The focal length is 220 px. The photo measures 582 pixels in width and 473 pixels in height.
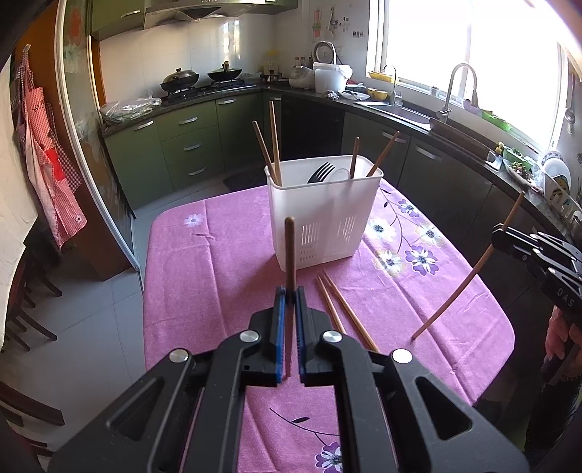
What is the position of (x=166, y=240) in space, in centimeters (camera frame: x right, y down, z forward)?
(-24.0, 0.4, 39.6)

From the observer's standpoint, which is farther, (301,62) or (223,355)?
(301,62)

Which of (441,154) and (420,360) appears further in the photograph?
(441,154)

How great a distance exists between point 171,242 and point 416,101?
1565 millimetres

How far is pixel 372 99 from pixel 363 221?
127.4cm

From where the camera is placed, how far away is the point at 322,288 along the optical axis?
0.33 meters

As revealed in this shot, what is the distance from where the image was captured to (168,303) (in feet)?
0.99

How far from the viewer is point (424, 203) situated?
875 millimetres

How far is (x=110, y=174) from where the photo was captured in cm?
115.4

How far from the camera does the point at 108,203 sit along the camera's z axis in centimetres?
99.3

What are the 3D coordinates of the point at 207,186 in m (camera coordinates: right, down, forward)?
(-0.704, -0.452, 1.832)

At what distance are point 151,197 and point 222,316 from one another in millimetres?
1697

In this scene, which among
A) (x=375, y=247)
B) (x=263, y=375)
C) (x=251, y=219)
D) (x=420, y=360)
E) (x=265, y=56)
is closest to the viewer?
(x=263, y=375)

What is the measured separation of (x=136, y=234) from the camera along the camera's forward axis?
143.1 cm

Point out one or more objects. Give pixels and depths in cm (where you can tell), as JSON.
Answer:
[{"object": "sink", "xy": [400, 109], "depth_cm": 109.7}, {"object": "white utensil holder", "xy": [322, 215], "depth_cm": 27.7}, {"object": "dark wooden chopstick", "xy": [290, 251]}, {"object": "pink floral tablecloth", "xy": [218, 262], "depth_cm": 36.0}]

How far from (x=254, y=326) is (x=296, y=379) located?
193 millimetres

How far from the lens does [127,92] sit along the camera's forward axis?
48.28 inches

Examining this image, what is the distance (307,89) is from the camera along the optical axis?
132.4cm
